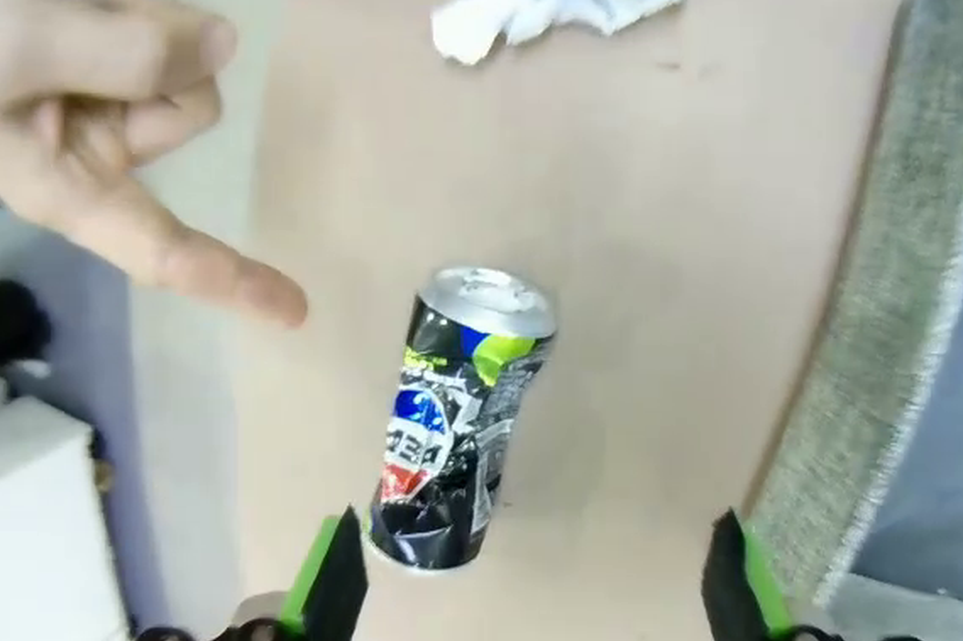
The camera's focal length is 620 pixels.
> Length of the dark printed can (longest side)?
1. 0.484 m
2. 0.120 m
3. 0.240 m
2
